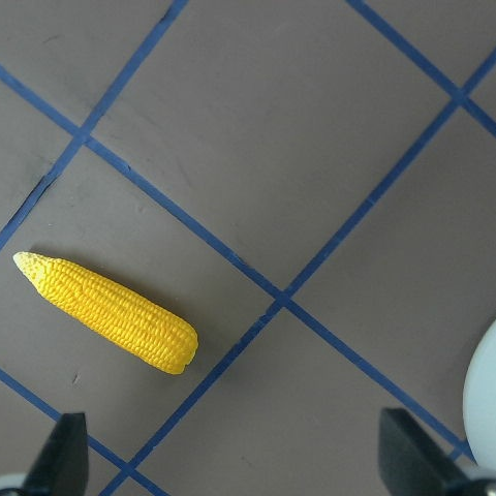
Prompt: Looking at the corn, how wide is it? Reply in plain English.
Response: Side to side, the width of the corn is about 4.5 centimetres.

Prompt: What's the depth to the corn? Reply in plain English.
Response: The estimated depth of the corn from the camera is 41.6 centimetres.

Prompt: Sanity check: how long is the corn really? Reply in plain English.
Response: In the real world, the longest dimension of the corn is about 18.5 centimetres.

